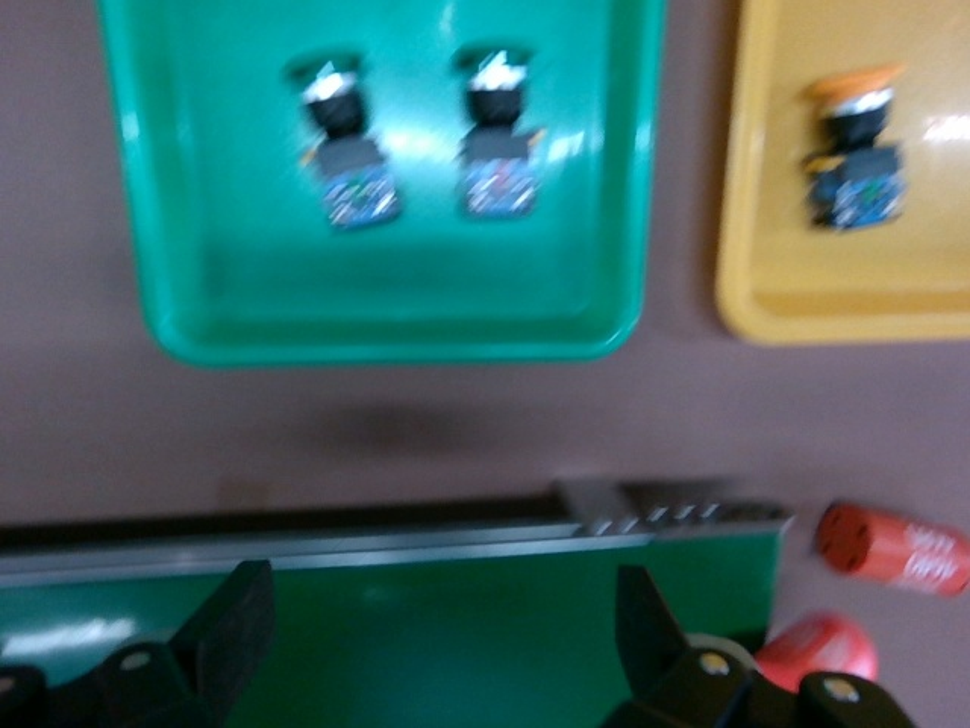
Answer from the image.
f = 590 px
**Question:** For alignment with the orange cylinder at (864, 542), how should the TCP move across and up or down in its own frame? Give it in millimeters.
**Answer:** Right by 248mm and down by 73mm.

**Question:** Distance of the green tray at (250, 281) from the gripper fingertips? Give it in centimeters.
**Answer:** Around 21.3cm.

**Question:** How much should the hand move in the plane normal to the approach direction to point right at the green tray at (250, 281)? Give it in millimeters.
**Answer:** Left by 114mm and up by 87mm.

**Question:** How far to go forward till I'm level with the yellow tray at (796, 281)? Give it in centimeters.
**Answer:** Around 19.1cm.

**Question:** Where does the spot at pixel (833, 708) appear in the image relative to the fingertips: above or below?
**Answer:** Below.

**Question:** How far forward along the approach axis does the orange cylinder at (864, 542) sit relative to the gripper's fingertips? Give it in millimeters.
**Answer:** Around 190mm.

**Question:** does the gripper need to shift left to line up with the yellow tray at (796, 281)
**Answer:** No.

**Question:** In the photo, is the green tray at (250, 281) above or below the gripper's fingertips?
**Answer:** Above.

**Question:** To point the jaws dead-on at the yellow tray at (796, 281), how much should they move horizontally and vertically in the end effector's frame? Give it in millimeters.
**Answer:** Right by 195mm and up by 88mm.

